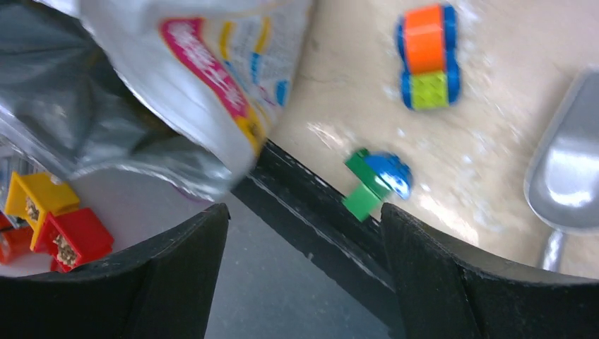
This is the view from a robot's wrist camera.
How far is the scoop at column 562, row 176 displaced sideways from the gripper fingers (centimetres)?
Right: 25.4 centimetres.

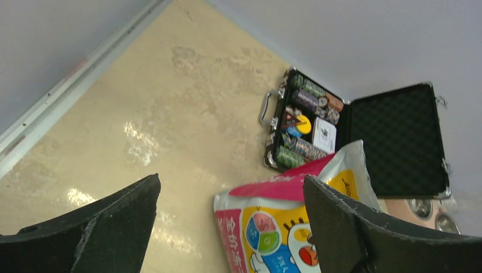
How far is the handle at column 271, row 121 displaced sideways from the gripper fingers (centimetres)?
Right: 7.3 centimetres.

